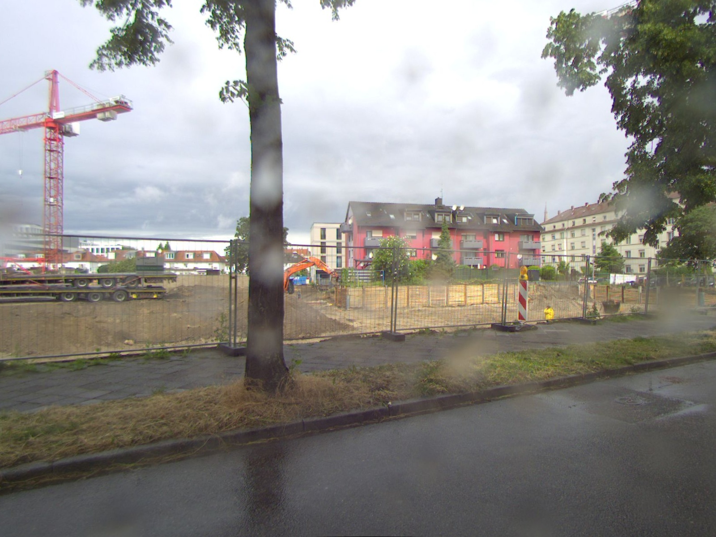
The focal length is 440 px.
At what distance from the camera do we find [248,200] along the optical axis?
4947mm

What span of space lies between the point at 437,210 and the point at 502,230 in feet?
40.1

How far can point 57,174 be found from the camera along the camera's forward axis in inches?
3081

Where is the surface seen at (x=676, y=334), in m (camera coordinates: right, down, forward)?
(7.46, 1.47, 10.06)

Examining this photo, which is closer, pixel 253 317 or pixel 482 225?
pixel 253 317

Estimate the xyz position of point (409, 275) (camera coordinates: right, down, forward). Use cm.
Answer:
(635, 83, 5430)

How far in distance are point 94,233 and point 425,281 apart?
47.8 meters

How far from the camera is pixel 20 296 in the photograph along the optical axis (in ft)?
93.8

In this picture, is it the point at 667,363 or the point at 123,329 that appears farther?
the point at 123,329

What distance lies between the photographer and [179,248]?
25.3 feet

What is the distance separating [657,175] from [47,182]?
92105 mm

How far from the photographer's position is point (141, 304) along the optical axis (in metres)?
28.8

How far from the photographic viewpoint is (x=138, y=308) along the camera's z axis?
93.6 feet

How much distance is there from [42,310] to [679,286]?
2589 inches

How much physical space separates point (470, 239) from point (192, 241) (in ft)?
227

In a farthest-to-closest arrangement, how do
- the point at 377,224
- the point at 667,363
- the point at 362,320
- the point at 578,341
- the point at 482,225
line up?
the point at 482,225 > the point at 377,224 > the point at 362,320 > the point at 578,341 > the point at 667,363

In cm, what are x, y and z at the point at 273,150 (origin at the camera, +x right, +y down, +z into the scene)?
(-93, -125, 489)

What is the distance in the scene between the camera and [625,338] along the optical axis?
29.6 ft

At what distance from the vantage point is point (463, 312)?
1600 inches

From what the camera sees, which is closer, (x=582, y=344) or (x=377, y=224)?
(x=582, y=344)

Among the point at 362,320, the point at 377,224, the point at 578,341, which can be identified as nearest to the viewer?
the point at 578,341

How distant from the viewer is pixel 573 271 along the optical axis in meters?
12.8

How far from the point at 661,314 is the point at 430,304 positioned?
119 ft
